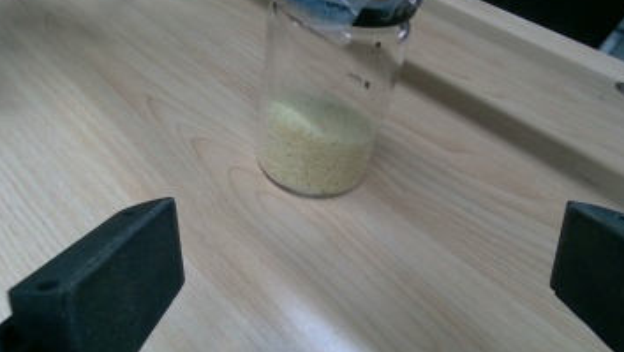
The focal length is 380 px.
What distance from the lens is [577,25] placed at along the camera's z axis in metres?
1.66

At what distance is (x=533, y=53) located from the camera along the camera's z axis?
1.252 ft

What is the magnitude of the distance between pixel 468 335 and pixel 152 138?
0.571 ft

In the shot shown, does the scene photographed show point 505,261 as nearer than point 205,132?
Yes

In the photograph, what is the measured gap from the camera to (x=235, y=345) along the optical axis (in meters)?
0.13

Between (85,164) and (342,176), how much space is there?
119 millimetres

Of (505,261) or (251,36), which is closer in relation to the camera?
(505,261)

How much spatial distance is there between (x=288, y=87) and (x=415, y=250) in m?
0.09

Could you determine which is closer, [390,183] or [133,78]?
[390,183]

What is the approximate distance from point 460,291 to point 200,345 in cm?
10.6

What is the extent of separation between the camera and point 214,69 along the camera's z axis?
259 mm

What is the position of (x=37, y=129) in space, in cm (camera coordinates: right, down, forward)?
(-13.4, -2.3, 19.4)

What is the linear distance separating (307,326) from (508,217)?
125mm

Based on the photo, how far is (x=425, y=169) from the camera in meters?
0.21

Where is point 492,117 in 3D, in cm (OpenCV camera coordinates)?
(13.2, -4.3, 27.2)

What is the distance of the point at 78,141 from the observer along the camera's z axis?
7.55 inches

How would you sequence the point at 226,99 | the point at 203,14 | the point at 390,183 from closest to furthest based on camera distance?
the point at 390,183
the point at 226,99
the point at 203,14

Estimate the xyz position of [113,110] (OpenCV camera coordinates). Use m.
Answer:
(-0.107, -0.036, 0.213)

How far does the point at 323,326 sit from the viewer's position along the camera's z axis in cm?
14.0

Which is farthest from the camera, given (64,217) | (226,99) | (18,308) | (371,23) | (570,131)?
(570,131)

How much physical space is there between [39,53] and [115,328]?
24.3 cm

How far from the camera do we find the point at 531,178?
0.739 feet

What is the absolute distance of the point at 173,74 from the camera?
24.7 cm
